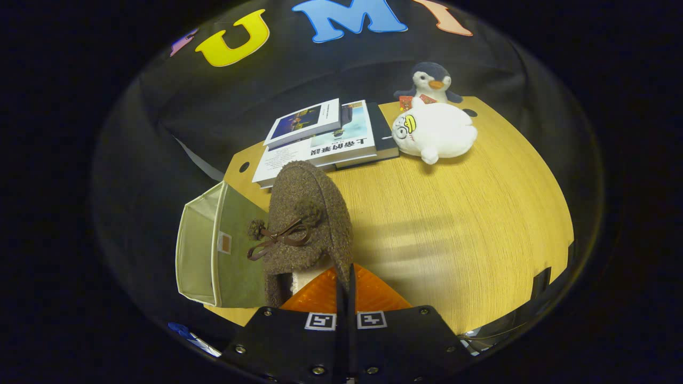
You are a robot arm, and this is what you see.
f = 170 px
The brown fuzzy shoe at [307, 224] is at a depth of 14.0 centimeters.
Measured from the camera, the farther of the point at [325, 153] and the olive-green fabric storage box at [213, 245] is the point at [325, 153].
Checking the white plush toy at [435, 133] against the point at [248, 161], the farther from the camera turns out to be the point at [248, 161].
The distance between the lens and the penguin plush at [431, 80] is 28.0 centimeters.
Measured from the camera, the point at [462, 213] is 28.8 centimeters away.
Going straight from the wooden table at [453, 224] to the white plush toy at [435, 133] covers 21.2 centimeters.
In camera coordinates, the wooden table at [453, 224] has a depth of 28.4 centimeters.
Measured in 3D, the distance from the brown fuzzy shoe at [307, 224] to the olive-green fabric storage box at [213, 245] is 20.8 centimeters.
